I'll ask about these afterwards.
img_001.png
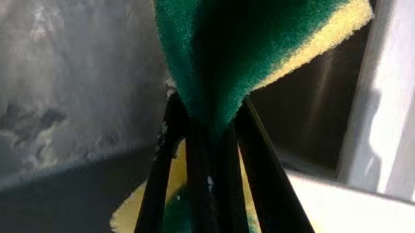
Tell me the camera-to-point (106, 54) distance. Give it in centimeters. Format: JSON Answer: {"result_cm": 50.4}
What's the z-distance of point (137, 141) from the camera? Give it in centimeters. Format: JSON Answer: {"result_cm": 57.5}
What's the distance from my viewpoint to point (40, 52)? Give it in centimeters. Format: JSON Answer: {"result_cm": 44.0}
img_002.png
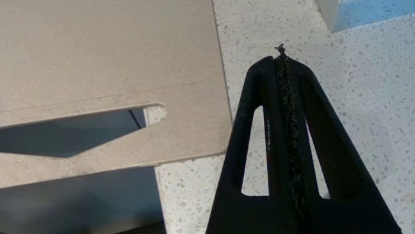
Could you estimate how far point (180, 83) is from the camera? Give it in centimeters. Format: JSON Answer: {"result_cm": 34.3}
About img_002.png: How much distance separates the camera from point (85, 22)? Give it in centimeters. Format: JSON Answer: {"result_cm": 37.6}
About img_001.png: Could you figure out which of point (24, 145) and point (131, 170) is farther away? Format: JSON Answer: {"result": "point (131, 170)"}
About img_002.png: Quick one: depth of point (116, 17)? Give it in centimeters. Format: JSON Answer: {"result_cm": 37.6}
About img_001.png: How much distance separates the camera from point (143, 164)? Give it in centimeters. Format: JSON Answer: {"result_cm": 55.1}
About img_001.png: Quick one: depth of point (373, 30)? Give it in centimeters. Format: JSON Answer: {"result_cm": 52.2}
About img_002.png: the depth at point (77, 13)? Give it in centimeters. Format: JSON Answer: {"result_cm": 38.1}
